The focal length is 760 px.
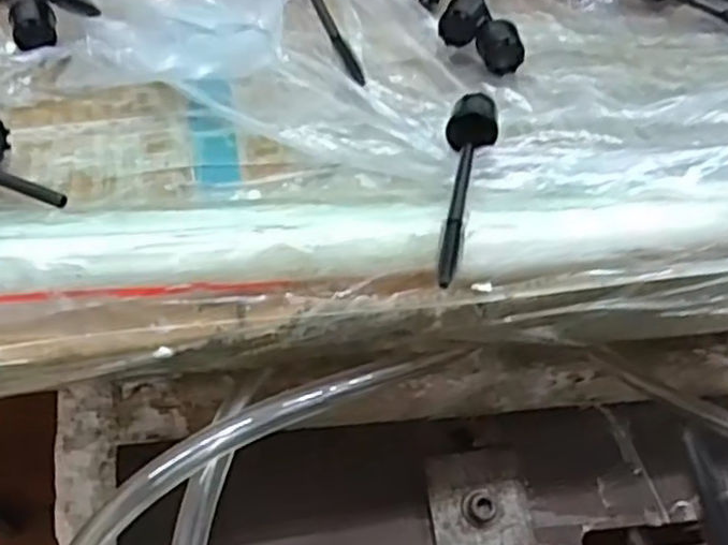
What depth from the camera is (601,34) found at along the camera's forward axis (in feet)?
1.00

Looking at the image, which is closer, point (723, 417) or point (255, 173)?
point (255, 173)

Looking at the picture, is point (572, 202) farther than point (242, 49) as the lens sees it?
No

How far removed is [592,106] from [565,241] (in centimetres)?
8.1

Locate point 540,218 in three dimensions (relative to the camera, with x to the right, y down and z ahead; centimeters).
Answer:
(4.8, -1.4, 20.9)

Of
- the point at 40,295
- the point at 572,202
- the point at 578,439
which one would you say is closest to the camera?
the point at 40,295

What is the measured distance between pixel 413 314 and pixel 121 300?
0.08m

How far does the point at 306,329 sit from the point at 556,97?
0.14 meters

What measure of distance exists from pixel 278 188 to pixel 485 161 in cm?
6.2

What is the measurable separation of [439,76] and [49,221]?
0.477 ft

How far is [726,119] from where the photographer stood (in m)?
0.27

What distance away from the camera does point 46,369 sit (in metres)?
0.18

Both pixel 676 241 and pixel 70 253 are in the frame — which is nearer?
pixel 70 253

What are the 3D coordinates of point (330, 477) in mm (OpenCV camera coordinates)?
(-13, 79, 286)

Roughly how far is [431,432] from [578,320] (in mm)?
83

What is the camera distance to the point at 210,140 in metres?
0.24

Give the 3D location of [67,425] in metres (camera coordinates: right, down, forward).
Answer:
(-0.110, 0.057, 0.273)

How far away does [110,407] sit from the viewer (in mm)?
276

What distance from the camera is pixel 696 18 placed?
32.0 cm

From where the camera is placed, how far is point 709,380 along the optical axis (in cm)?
30.9

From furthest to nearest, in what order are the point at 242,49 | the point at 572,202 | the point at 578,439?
the point at 578,439 → the point at 242,49 → the point at 572,202

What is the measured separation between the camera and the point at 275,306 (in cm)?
19.5

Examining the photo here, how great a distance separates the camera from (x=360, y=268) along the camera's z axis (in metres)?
0.20
